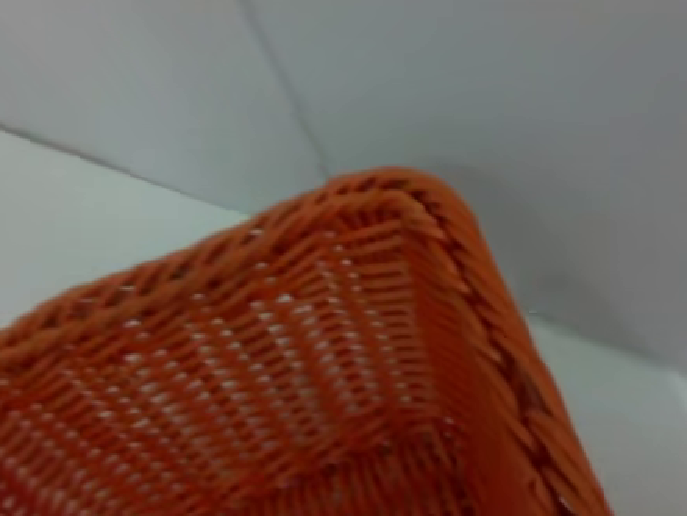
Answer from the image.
Tell me the distance between the camera and the surface at 483,144.
A. 0.31 m B. 0.61 m
A
Pick the nearer of the surface at 116,3 and the surface at 631,27.
A. the surface at 116,3 B. the surface at 631,27
B
how far away is the surface at 367,44 from the camera in this shot
A. 0.30 m B. 0.53 m C. 0.17 m D. 0.10 m
A
I want to know how far the surface at 216,163 is from the camera.
A. 0.31 m B. 0.22 m C. 0.44 m
C
Please estimate how far the surface at 483,144 lies from the surface at 124,17.
A. 0.07 m B. 0.16 m
B
From where this photo was taken, how far away is the surface at 575,247?
A. 0.33 m B. 0.10 m C. 0.18 m D. 0.05 m
A
How far into the scene is the surface at 124,17, counting from the camera?
A. 0.15 m B. 0.24 m C. 0.38 m D. 0.10 m
C
Give an estimate of the distance between the surface at 216,163 and the surface at 631,27.
A. 0.17 m B. 0.24 m
B
